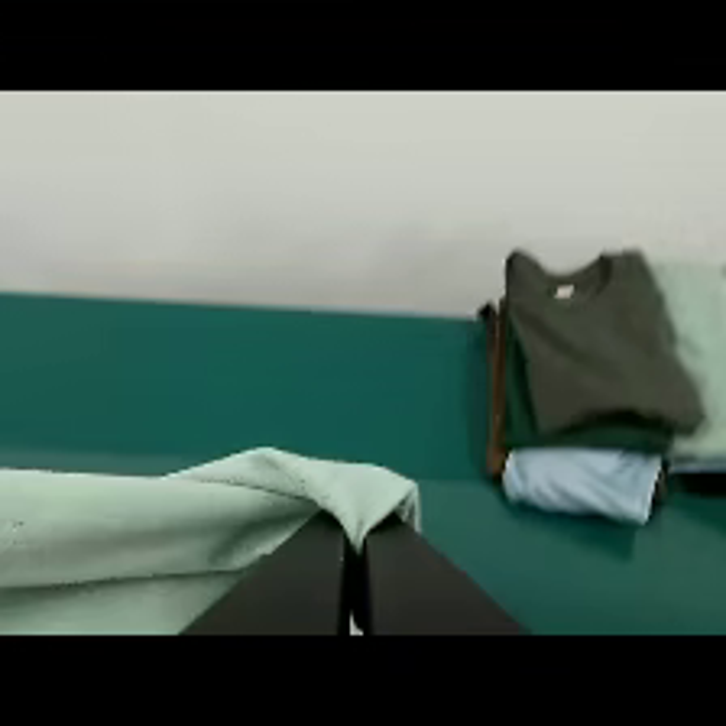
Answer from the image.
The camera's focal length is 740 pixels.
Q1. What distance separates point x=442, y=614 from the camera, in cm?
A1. ~11.1 cm

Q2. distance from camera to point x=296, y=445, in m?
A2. ~0.882 m

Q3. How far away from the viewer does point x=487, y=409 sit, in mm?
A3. ~906 mm

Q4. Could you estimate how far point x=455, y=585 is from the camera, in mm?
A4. ~122 mm

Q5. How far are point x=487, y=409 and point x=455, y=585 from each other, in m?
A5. ~0.807 m

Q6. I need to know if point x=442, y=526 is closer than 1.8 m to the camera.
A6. yes

